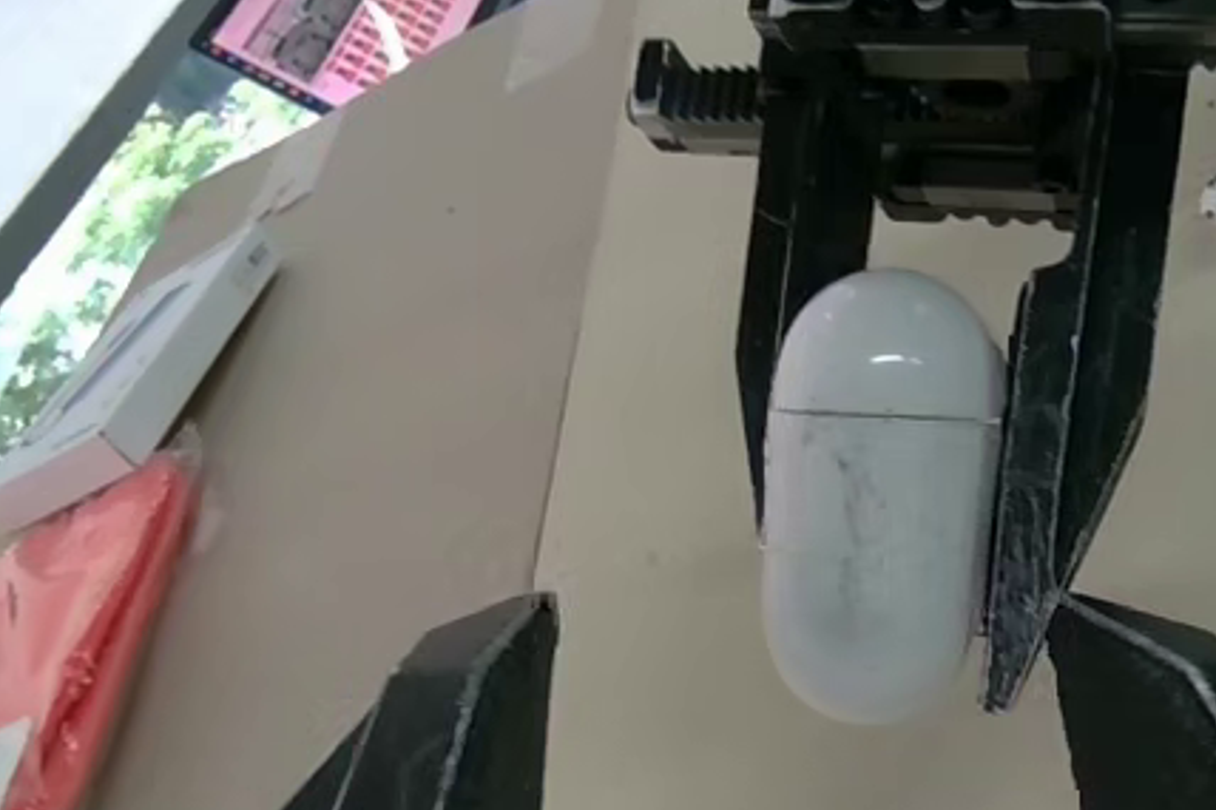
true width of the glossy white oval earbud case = 24 mm
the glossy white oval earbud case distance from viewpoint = 113 mm
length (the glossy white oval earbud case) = 48 mm
